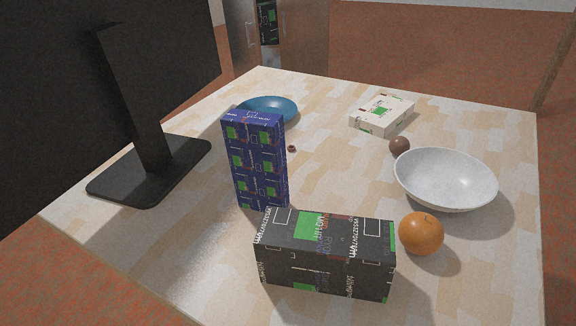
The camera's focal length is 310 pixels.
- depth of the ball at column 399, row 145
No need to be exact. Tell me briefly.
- 61 cm, roughly.
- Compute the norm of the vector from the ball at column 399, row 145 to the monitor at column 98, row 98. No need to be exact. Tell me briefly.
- Estimated: 54 cm.
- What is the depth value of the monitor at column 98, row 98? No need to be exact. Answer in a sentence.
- It's about 50 cm away.
